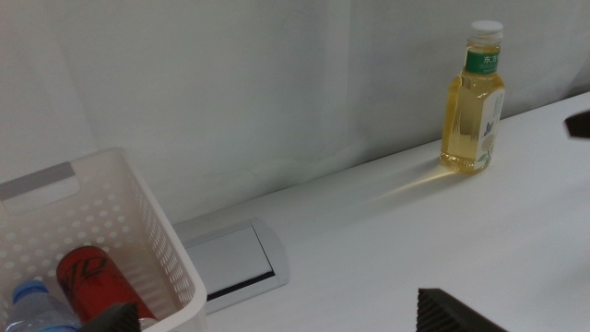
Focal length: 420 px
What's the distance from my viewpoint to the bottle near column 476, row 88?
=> 0.503 metres
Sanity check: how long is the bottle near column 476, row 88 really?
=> 0.198 metres
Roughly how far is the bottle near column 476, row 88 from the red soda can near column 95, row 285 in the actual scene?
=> 0.467 metres
